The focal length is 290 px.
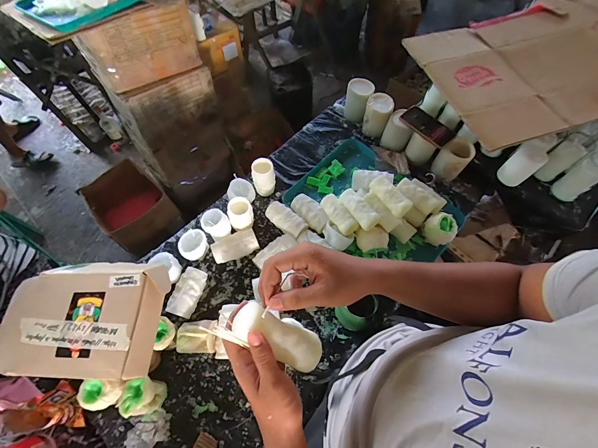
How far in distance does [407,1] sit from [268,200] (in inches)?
90.97

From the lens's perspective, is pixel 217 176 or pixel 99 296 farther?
pixel 217 176

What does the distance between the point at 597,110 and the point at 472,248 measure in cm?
57.7

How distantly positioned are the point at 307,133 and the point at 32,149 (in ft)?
5.74

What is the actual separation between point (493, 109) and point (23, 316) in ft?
4.11

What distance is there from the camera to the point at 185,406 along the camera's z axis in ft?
2.08

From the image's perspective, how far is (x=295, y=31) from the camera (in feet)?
6.65

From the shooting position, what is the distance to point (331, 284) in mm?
324

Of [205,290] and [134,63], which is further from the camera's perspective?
[134,63]

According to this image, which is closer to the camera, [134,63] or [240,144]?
[134,63]

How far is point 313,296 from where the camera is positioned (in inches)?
12.57

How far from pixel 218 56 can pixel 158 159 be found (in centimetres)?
54.0

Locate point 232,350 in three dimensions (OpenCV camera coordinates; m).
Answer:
(-0.079, 0.148, 0.339)

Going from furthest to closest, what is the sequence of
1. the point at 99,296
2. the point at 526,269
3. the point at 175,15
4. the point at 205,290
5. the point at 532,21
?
the point at 532,21 > the point at 175,15 > the point at 205,290 > the point at 99,296 > the point at 526,269

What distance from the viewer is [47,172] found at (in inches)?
66.32

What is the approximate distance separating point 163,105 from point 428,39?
96.1cm

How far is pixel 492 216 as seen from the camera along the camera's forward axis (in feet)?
3.89

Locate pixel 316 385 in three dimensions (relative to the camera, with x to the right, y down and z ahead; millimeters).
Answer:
(39, 365, 650)

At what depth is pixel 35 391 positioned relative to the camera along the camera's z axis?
643 millimetres

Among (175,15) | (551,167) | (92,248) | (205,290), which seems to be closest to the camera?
(205,290)

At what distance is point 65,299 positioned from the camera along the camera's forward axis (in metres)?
0.59

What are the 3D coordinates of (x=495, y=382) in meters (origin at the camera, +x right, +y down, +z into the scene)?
(0.174, 0.140, 0.255)

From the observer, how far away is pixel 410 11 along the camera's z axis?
7.545ft
